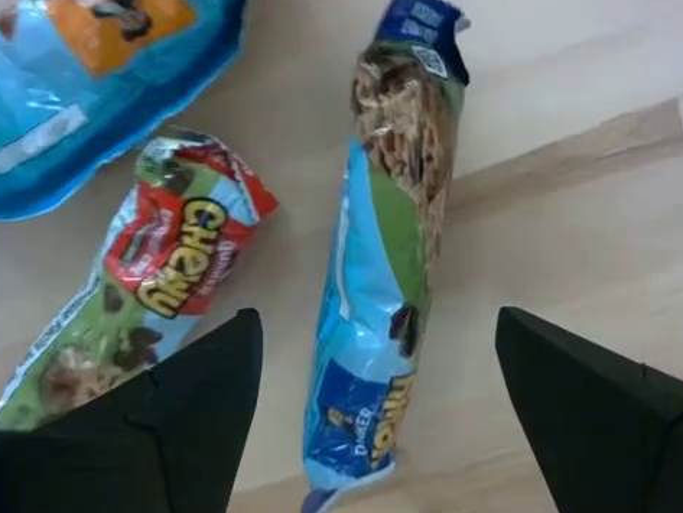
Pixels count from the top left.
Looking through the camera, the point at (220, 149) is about 11 cm away.
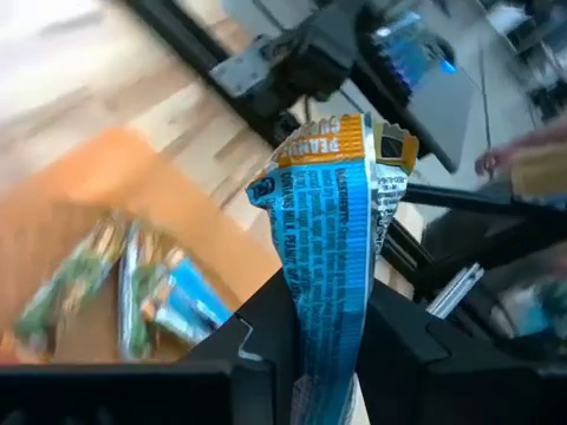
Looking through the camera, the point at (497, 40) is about 501 cm away.
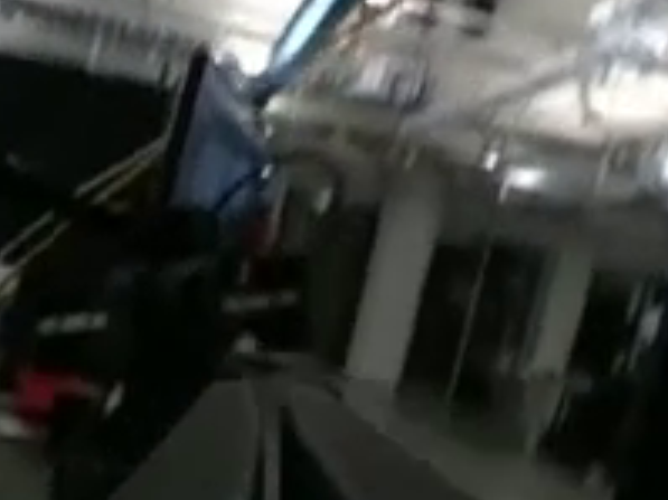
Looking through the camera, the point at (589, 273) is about 460 cm away.
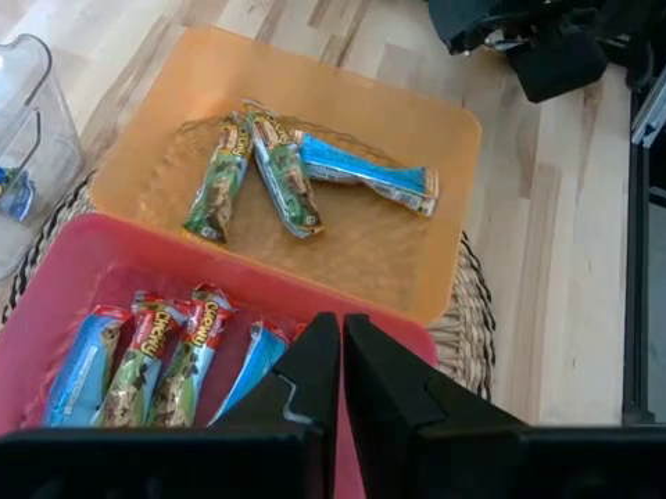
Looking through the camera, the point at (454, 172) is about 39 cm away.
